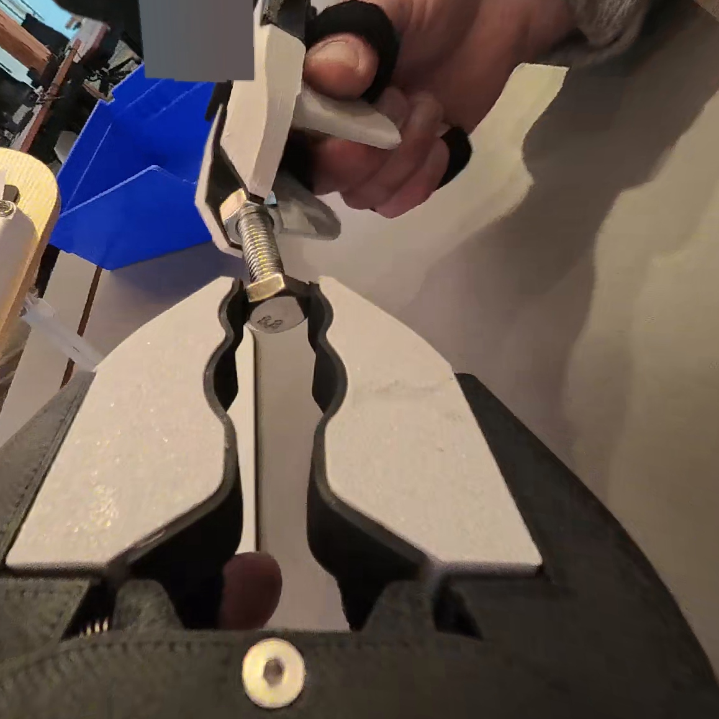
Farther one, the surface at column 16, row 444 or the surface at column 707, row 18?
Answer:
The surface at column 707, row 18 is the more distant one.
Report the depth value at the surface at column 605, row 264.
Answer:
Maybe 0.240 m.
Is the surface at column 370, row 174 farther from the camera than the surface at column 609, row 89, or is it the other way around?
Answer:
The surface at column 609, row 89 lies farther out.
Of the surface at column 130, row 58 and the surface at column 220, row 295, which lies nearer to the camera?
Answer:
The surface at column 220, row 295 is closer to the camera.
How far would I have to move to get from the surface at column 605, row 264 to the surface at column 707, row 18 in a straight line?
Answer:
About 0.139 m apart.
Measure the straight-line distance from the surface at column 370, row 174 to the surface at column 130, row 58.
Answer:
5.135 m
